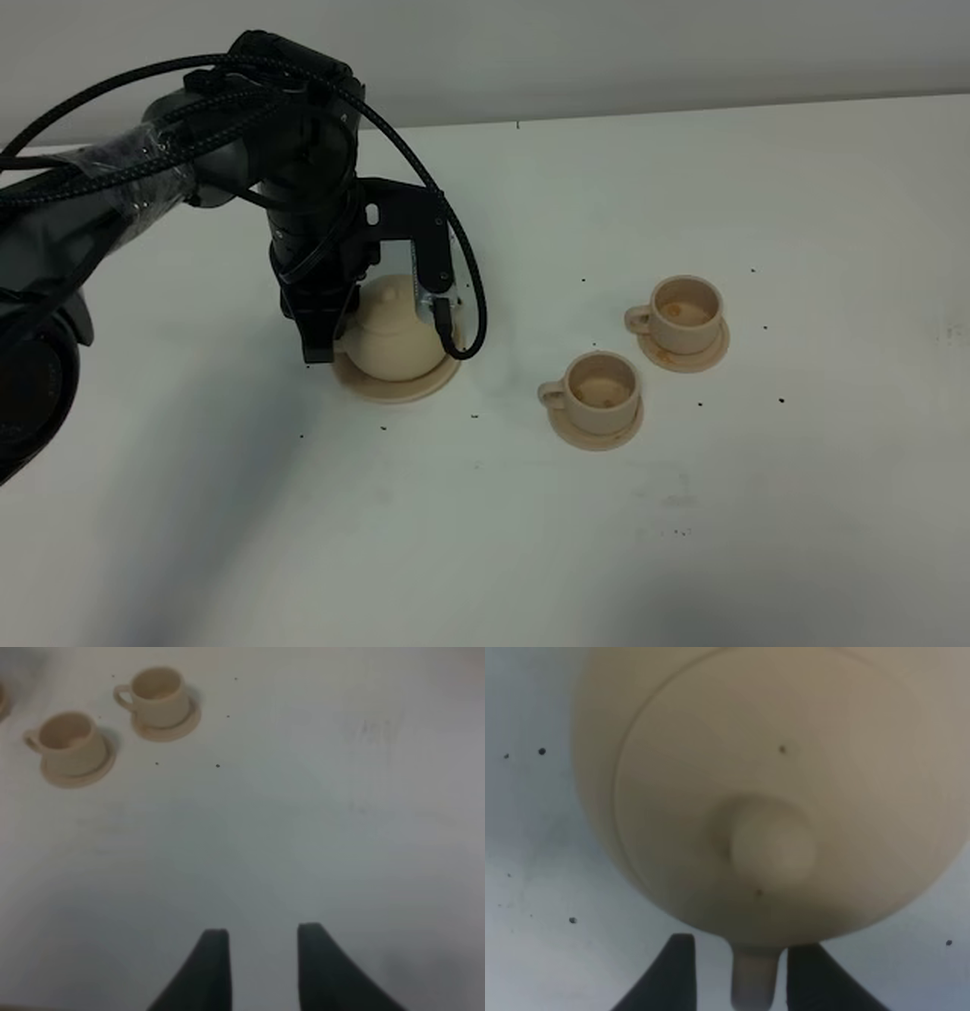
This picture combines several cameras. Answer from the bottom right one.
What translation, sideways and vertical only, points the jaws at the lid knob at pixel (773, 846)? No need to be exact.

right 0cm and up 5cm

